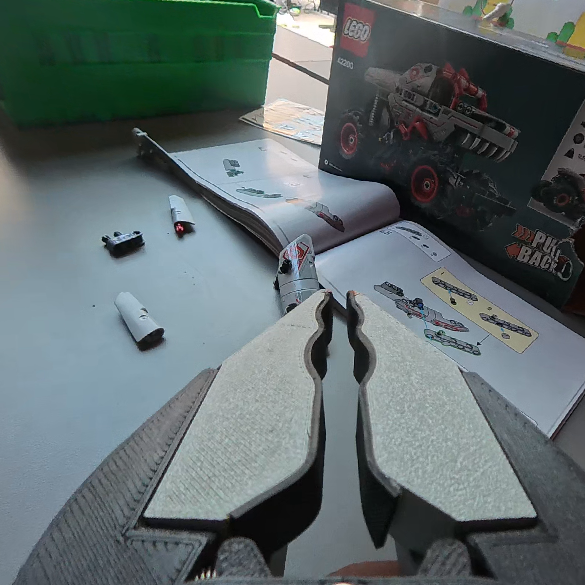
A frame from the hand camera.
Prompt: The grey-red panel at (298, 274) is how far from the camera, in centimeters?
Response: approx. 26.1 cm

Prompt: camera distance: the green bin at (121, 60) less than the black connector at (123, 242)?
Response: no

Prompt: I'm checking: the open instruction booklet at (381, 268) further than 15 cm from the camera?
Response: yes

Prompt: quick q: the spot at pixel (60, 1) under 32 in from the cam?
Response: yes

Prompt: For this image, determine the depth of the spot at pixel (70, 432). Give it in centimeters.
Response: approx. 19.0 cm

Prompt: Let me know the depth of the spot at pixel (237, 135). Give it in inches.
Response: approx. 18.4 in

